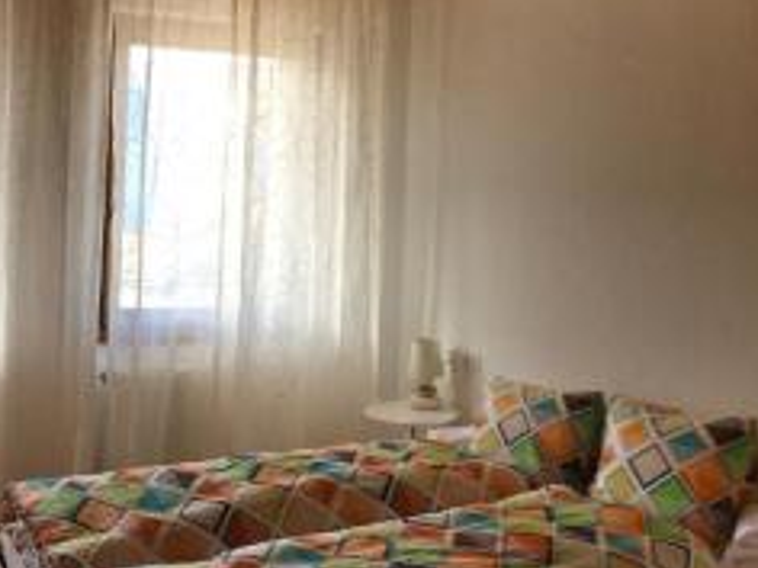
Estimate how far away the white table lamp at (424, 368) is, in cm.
475.0
